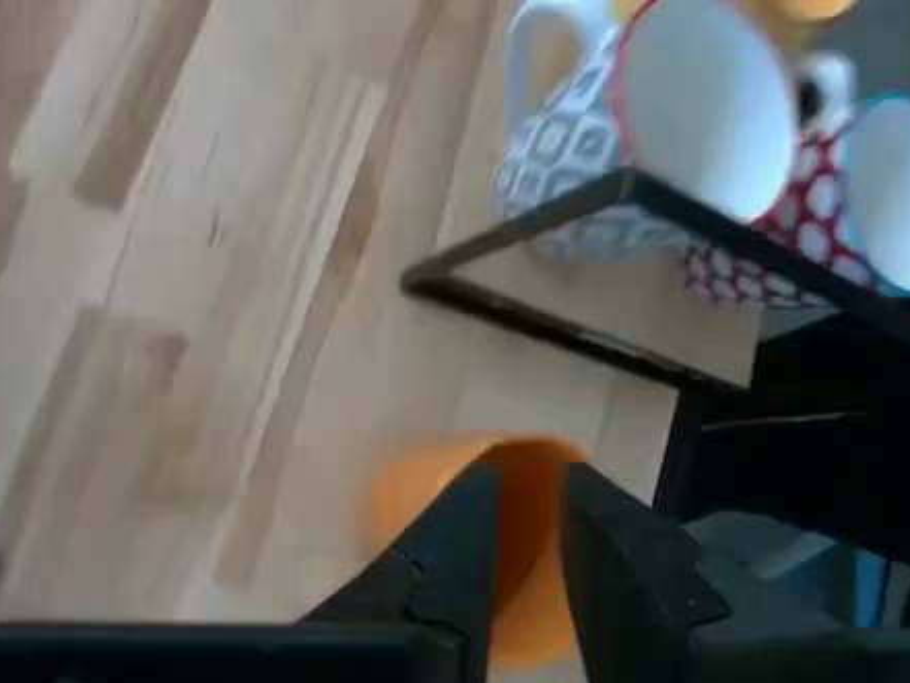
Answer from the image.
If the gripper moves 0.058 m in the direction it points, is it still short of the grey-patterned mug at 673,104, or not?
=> yes
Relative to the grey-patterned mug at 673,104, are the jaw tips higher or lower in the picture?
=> lower
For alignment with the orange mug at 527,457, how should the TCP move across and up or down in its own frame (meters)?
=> right: 0.010 m and down: 0.067 m
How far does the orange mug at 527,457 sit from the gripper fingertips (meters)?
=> 0.161 m
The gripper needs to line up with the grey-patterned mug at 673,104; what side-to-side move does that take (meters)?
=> right: 0.056 m
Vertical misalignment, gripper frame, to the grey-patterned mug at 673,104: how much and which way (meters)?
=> up: 0.065 m
